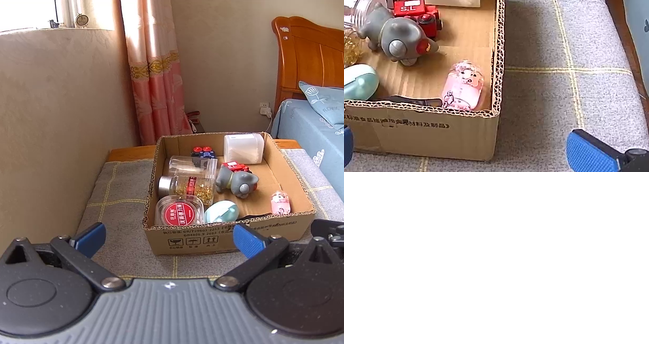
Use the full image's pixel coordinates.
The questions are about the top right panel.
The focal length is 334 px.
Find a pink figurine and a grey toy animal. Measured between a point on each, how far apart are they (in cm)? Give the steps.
Pink figurine: at (462, 85), depth ~ 29.6 cm
Grey toy animal: at (400, 41), depth ~ 31.5 cm
Offset in the image plane ~ 7.2 cm
Depth offset = 31.5 - 29.6 = 1.9 cm
Distance = sqrt(offset in the image plane**2 + depth offset**2) = sqrt(7.2**2 + 1.9**2) = 7.4 cm
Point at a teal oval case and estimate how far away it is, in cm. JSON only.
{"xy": [349, 81], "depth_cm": 29.6}
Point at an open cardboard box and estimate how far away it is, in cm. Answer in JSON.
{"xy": [400, 132], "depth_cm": 25.7}
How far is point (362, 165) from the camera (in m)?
0.286
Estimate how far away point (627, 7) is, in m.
1.039
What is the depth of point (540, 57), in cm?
37.9
